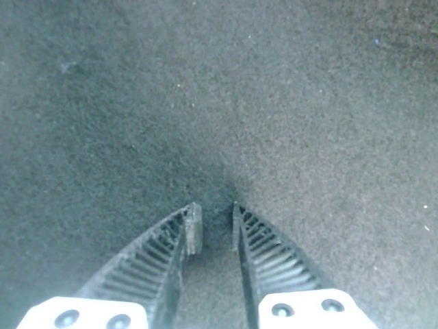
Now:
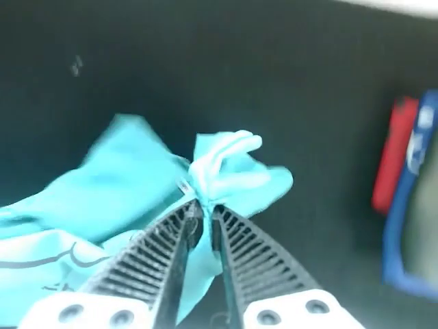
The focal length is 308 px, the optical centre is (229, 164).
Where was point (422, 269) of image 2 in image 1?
out of view
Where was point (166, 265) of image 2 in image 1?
on the gripper
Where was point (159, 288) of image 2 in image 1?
on the gripper
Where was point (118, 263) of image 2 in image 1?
on the gripper
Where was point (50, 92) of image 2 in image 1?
out of view
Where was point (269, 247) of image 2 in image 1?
on the gripper
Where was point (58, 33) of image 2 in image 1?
out of view
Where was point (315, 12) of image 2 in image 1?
out of view
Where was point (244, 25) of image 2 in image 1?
out of view
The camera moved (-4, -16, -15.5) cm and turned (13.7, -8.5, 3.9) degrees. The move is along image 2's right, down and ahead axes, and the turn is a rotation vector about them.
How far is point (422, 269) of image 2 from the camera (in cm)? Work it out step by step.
In image 1: out of view, so can't triangulate
Estimated depth ≈ 21.9 cm
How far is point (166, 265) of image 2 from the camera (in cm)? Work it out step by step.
In image 1: it moves with the camera, so can't triangulate
Estimated depth ≈ 9.6 cm
